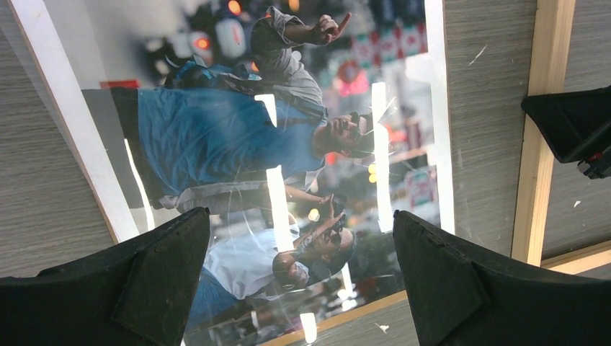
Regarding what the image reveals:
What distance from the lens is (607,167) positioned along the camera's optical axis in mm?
233

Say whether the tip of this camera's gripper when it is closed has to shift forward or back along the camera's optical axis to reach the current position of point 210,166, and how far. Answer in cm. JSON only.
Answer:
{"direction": "forward", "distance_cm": 9.1}

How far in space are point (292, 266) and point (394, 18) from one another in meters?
0.227

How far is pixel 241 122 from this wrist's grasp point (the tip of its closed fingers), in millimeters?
116

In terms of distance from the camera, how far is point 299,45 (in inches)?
9.20

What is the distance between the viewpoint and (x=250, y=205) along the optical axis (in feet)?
0.844

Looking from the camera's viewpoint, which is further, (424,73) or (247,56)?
(424,73)

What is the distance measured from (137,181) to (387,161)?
20.7 cm

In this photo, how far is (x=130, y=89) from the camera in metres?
0.212

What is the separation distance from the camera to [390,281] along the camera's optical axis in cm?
31.9

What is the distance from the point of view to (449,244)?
0.095m

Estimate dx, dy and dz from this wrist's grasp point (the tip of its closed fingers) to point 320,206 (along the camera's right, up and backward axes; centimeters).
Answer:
(1.6, -1.0, -12.6)

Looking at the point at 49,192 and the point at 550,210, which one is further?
the point at 550,210

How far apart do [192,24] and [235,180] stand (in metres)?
0.115

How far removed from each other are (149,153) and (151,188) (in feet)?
0.087

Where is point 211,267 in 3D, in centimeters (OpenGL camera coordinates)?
(-7.9, -7.8, -26.2)

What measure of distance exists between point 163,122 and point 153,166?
1.31 inches

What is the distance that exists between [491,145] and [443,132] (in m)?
0.065

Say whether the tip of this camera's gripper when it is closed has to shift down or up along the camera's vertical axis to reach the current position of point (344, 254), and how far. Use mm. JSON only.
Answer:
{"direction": "down", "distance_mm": 57}

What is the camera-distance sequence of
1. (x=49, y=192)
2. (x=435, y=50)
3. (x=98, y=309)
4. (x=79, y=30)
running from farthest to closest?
1. (x=435, y=50)
2. (x=49, y=192)
3. (x=79, y=30)
4. (x=98, y=309)

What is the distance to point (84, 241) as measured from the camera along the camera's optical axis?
23.3 cm

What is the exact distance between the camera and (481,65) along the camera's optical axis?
11.31 inches

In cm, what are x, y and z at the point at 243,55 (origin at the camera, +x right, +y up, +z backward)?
(-4.5, 8.7, -22.5)

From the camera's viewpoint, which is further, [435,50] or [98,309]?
[435,50]

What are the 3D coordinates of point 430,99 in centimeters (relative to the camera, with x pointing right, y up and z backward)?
(11.2, 6.8, -27.7)

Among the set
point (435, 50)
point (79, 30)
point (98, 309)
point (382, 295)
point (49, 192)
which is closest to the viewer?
point (98, 309)

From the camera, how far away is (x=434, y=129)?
0.939ft
